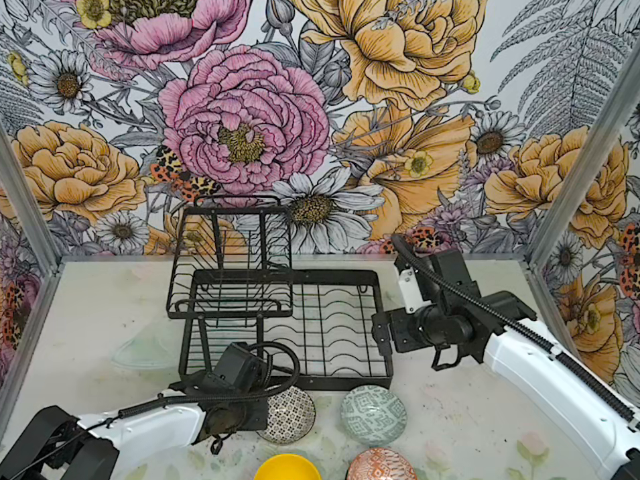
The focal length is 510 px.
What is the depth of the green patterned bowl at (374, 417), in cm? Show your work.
Edge pixels: (351, 440), (398, 394)
Real span: about 12.2 cm
Span in pixels = sqrt((398 - 351)^2 + (440 - 394)^2) = 66 px
Depth = focal length * real span / span in pixels = 510 * 12.2 / 66 = 94.3 cm
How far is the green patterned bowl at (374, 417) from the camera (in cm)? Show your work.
Edge pixels: (351, 394), (398, 440)
Real span: about 11.7 cm
Span in pixels = sqrt((398 - 351)^2 + (440 - 394)^2) = 66 px
Depth = focal length * real span / span in pixels = 510 * 11.7 / 66 = 90.4 cm
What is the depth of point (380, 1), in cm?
85.1
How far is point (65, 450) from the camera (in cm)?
51.6
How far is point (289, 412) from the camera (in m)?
0.956
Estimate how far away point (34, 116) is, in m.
0.991
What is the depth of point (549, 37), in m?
0.892
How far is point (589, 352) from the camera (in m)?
1.084
